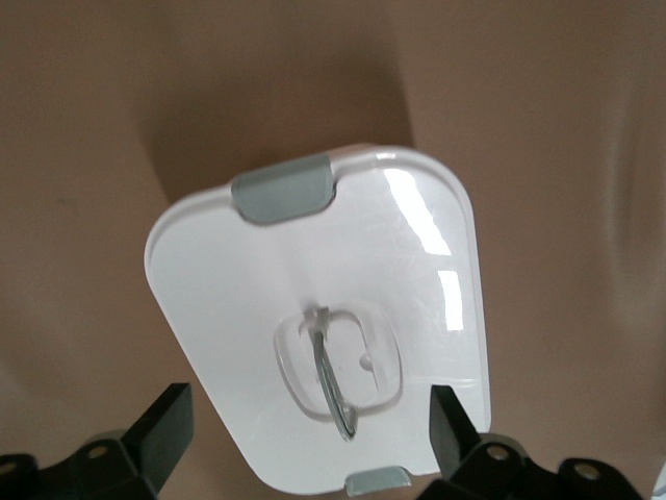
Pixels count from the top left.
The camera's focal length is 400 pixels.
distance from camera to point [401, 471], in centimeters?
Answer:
39.4
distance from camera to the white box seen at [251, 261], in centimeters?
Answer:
28.3
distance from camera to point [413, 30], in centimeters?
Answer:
35.3
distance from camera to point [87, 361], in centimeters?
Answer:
51.2
